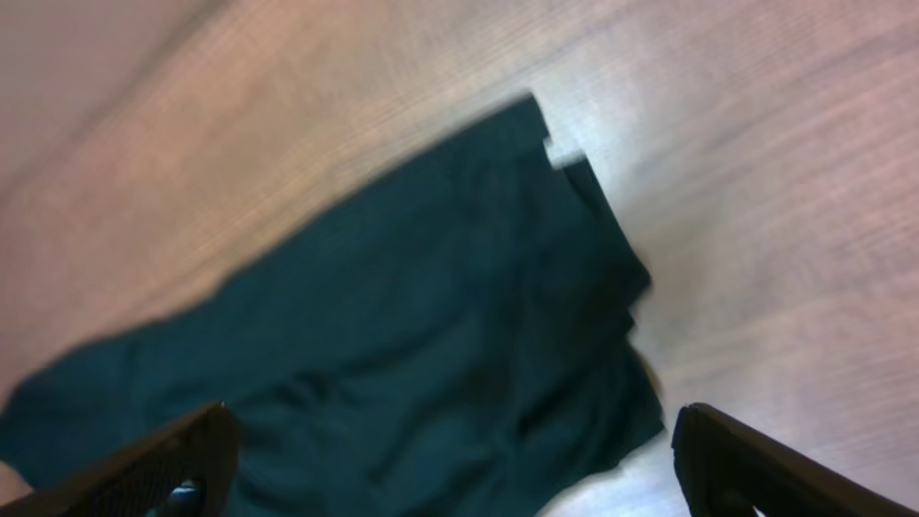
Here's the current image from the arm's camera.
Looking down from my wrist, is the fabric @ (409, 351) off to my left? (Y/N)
Y
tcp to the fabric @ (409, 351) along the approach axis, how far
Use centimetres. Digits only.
20.6
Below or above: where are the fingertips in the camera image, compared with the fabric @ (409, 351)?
below
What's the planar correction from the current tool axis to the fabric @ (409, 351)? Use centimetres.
left 3.4 and down 13.1
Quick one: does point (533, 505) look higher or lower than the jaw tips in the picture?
lower
